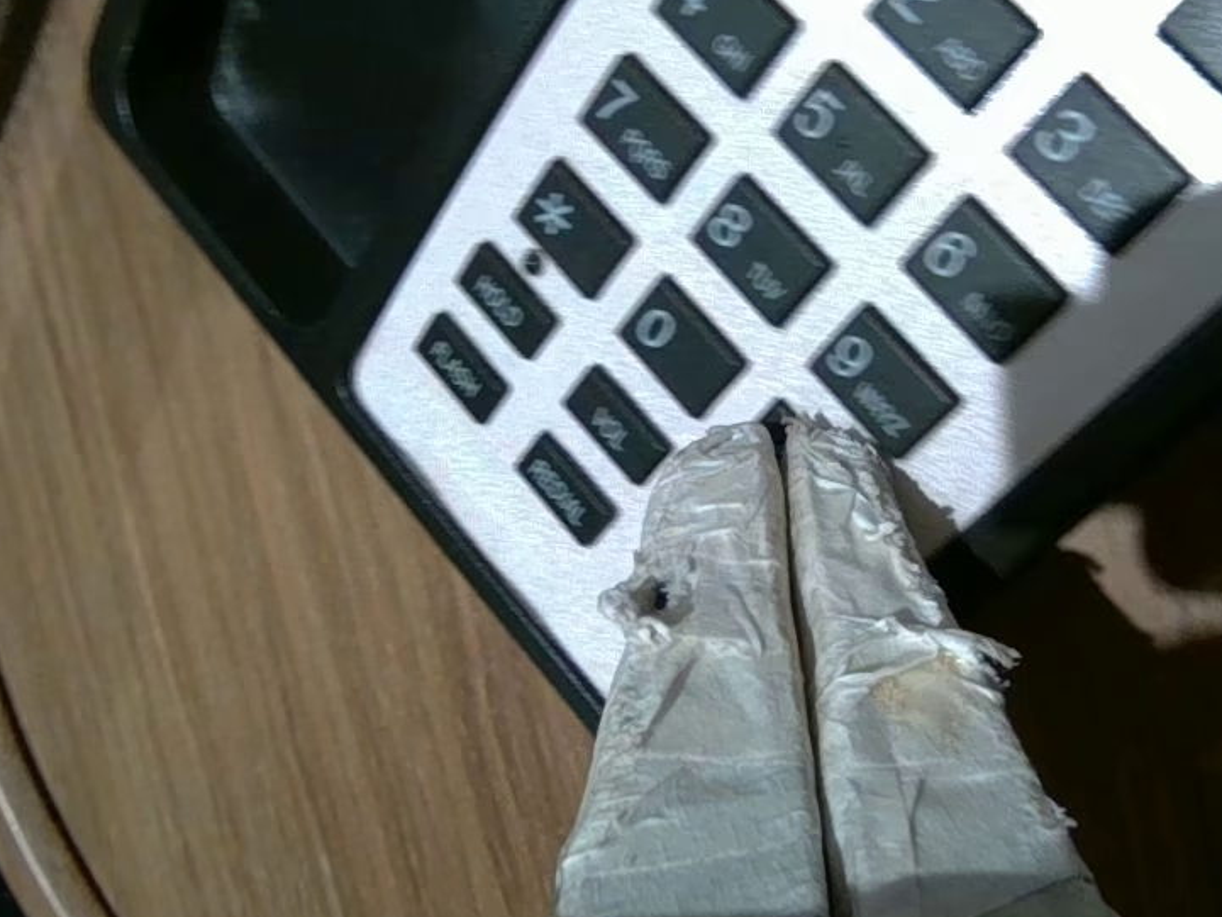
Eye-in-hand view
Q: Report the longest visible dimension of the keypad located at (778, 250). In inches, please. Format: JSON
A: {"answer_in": 0.5}
